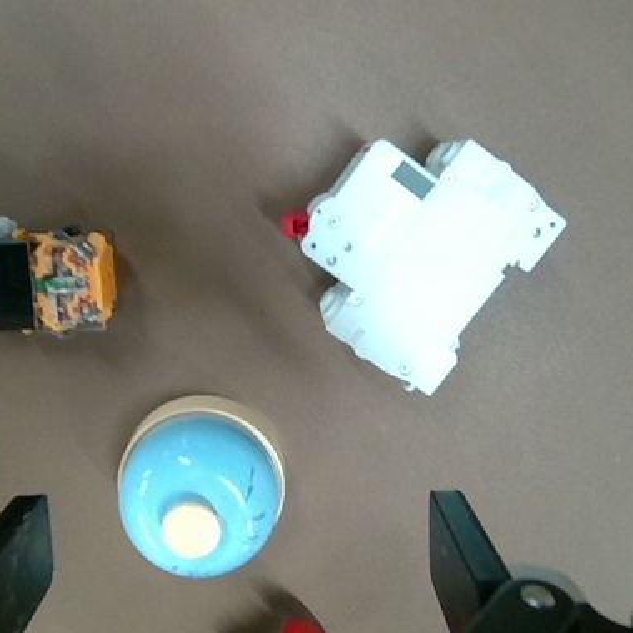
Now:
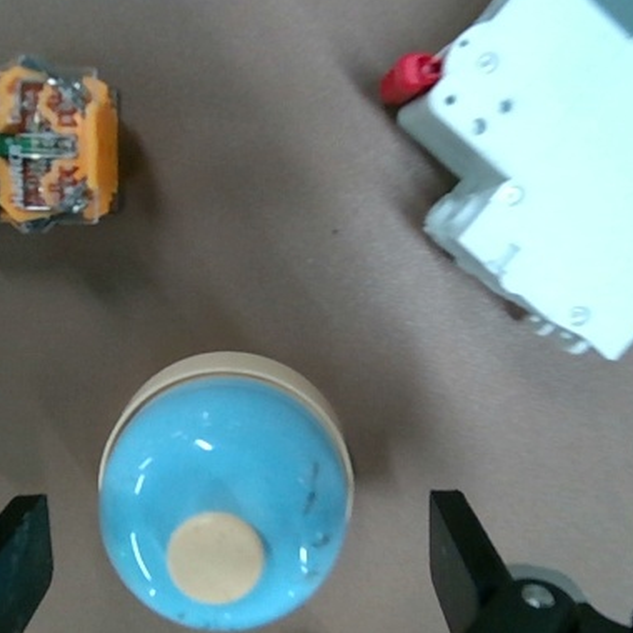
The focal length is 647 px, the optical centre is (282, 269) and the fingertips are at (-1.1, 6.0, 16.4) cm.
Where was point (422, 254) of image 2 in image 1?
[317, 326]
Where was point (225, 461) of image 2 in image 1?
[197, 469]
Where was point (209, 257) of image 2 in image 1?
[179, 335]
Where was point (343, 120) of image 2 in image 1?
[262, 241]
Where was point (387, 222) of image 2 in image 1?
[296, 304]
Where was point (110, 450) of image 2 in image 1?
[124, 466]
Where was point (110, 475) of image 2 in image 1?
[125, 482]
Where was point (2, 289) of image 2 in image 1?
[47, 366]
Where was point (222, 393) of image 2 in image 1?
[194, 426]
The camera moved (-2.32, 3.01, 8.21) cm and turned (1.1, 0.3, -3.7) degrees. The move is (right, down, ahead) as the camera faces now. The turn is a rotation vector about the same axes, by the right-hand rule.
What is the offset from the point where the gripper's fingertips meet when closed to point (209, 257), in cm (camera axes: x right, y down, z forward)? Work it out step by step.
Same point in image 1: (179, 335)
Lens distortion: small
With the camera's turn undone = (179, 335) rotated by (-1.1, -0.3, 3.7) degrees = (171, 341)
Shift in y = 341 − 257 = 84 px
Pixels from centre = 341 − 269 = 72 px
Depth = (focal length × move down − pixels from centre × move ahead) ÷ shift = (647 × 3.01 − 72 × 8.21) ÷ 84 = (1947.47 − 591.12) ÷ 84 = 1356.35 ÷ 84 = 16.1 cm
Right of the camera = (x − centre x) × depth ÷ focal length = (209 − 282) × 16.1 ÷ 647 = -1.8 cm
Down from the camera = (y − centre y) × depth ÷ focal length = (257 − 269) × 16.1 ÷ 647 = -0.3 cm
Offset = (right, down, depth) − fingertips = (-1.8, -0.3, 16.1) − (-1.1, 6.0, 16.4) = (-0.7, -6.3, -0.3) cm
Would the fingertips close on that exact spot? no
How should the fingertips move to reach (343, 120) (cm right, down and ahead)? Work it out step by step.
Same point in image 1: (262, 241)
Lens distortion: small
With the camera's turn undone = (262, 241) rotated by (-1.1, -0.3, 3.7) degrees = (260, 252)
Shift in y = 252 − 120 = 132 px
Pixels from centre = 252 − 269 = -17 px
Depth = (focal length × move down − pixels from centre × move ahead) ÷ shift = (647 × 3.01 − (-17) × 8.21) ÷ 132 = (1947.47 − (-139.57)) ÷ 132 = 2087.04 ÷ 132 = 15.8 cm
Right of the camera = (x − centre x) × depth ÷ focal length = (343 − 282) × 15.8 ÷ 647 = 1.5 cm
Down from the camera = (y − centre y) × depth ÷ focal length = (120 − 269) × 15.8 ÷ 647 = -3.6 cm
Offset = (right, down, depth) − fingertips = (1.5, -3.6, 15.8) − (-1.1, 6.0, 16.4) = (2.6, -9.6, -0.6) cm
Would the fingertips close on that exact spot? no
